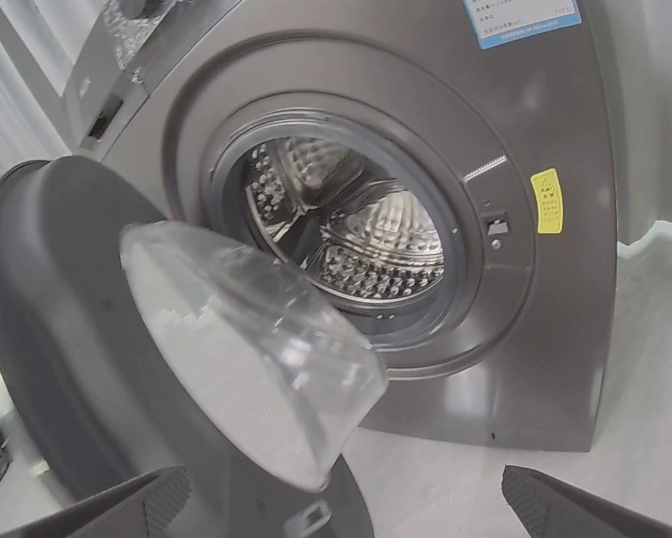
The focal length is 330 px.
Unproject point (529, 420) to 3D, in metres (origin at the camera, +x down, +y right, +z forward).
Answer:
(0.218, 0.286, 0.416)

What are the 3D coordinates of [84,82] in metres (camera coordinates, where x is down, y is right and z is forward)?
(-0.245, -0.318, 0.337)

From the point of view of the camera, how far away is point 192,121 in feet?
1.092

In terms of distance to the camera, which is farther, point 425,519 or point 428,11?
point 425,519

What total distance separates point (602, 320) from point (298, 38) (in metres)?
0.366

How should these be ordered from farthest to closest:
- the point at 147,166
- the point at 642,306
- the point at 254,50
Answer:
the point at 642,306
the point at 147,166
the point at 254,50

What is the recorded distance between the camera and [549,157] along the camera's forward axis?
21.1cm

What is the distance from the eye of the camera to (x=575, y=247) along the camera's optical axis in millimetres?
241

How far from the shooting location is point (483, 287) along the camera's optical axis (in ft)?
1.033

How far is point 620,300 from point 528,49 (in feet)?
2.334

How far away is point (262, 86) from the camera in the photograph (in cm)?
27.7

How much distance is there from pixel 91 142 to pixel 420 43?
0.466 m

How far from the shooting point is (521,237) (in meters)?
0.264

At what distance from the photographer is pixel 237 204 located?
1.394 feet

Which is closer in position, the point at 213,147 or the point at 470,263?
the point at 470,263

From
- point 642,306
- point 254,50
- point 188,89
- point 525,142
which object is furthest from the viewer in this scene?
point 642,306

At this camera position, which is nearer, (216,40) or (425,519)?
(216,40)

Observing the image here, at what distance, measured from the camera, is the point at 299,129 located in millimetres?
288

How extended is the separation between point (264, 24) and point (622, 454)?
2.416 feet

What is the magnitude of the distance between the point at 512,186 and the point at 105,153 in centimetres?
51.5

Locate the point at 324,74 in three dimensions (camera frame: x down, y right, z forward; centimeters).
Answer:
(-15.6, -0.9, 24.9)

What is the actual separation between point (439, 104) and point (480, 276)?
0.164m

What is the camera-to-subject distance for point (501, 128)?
21.6cm
